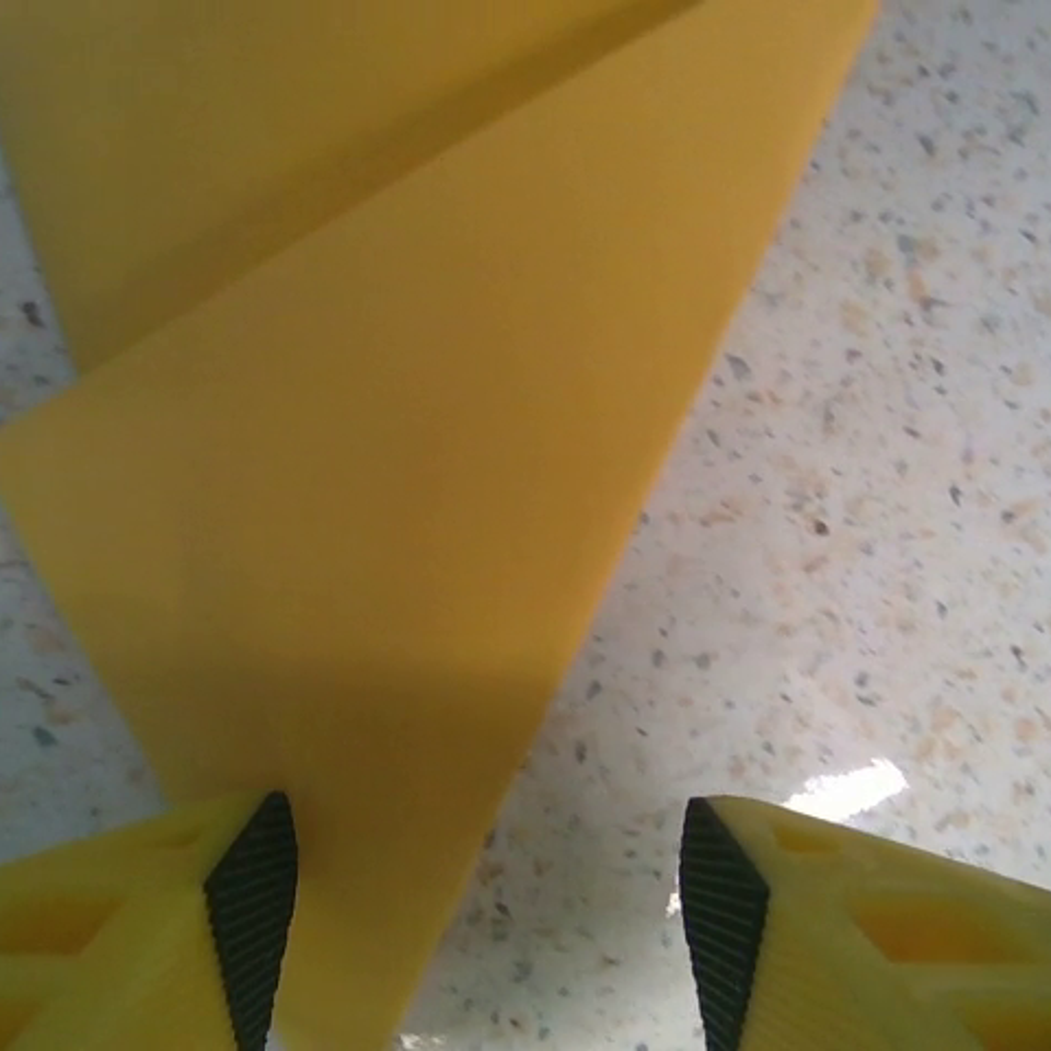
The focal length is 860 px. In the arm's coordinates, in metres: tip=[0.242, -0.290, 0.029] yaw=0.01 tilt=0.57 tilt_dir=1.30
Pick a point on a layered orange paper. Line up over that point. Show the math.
Layered orange paper: pixel (327, 504)
Where the gripper would land: (464, 801)
Offset right in the picture ~ -0.018 m
Offset up in the picture ~ 0.037 m
Picture right, in the arm's axes = (cos(yaw), sin(yaw)) = (cos(0.01), sin(0.01)) = (1.000, 0.010)
Picture up, in the arm's axes = (-sin(yaw), cos(yaw)) = (-0.010, 1.000)
Move = offset right * picture right + offset up * picture up = -0.018 * (1.000, 0.010) + 0.037 * (-0.010, 1.000) = (-0.018, 0.037) m
Target = tip + move = (0.242, -0.290) + (-0.018, 0.037) = (0.224, -0.253) m
Length of the move = sqrt((-0.018)**2 + 0.037**2) = 0.041 m
Lined up before the move (within 0.02 m)? 0.041 >= 0.02, so no
